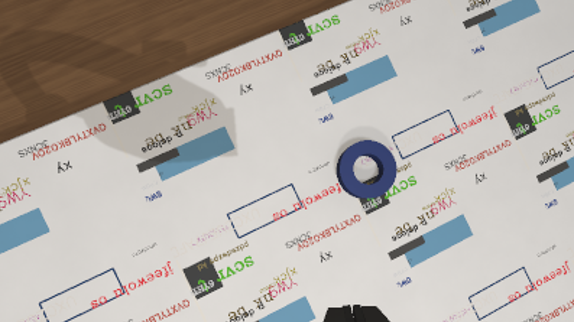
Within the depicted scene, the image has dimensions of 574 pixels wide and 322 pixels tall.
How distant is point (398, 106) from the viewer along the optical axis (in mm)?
453

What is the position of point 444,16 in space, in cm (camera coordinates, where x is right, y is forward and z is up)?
(18.0, 47.0, 16.3)

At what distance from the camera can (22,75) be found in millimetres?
1183

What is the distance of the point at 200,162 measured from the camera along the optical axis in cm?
43.0

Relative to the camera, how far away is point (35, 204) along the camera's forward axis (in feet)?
1.36

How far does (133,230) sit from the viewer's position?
1.370ft

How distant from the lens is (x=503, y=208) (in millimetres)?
449

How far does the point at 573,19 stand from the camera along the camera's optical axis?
482mm

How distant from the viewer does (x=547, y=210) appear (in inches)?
17.84

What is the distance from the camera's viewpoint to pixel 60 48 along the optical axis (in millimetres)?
1199

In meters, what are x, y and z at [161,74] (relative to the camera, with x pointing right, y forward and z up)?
(-0.353, 1.212, 0.244)
